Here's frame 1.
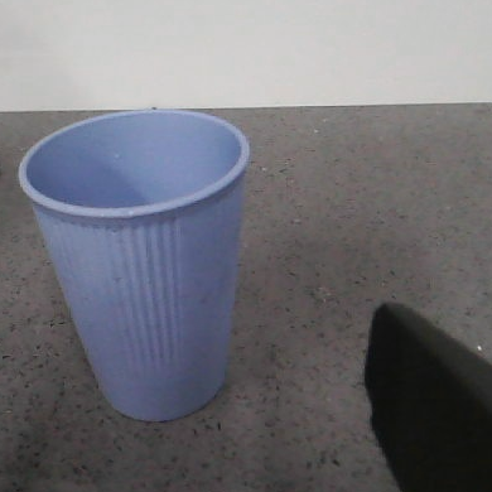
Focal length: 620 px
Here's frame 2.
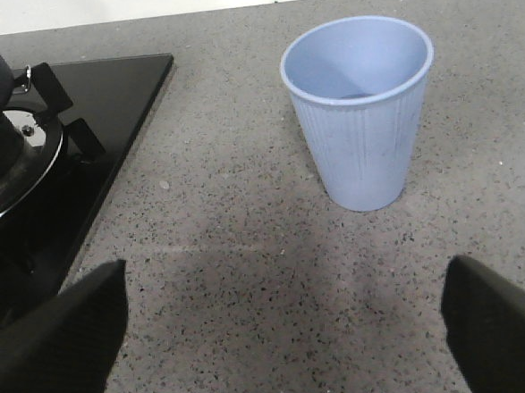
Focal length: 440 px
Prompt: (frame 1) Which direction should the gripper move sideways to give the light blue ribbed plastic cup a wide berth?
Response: right

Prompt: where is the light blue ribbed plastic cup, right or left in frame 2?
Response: right

